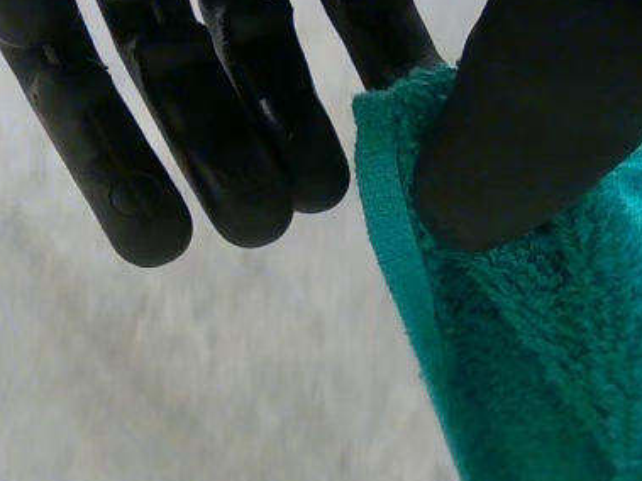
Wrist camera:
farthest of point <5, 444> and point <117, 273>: Point <117, 273>.
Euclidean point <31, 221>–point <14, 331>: 10.9 cm.
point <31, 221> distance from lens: 64.5 cm.
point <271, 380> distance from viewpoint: 69.3 cm.
